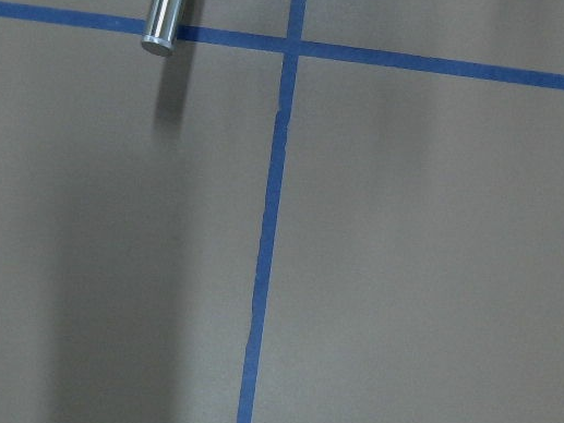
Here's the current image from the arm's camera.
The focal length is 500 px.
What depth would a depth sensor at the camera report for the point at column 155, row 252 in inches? 13.4 inches.
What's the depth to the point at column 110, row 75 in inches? 13.3 inches.
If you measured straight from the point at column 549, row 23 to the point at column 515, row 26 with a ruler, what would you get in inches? 0.9 inches.
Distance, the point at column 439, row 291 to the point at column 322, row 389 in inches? 4.1 inches.
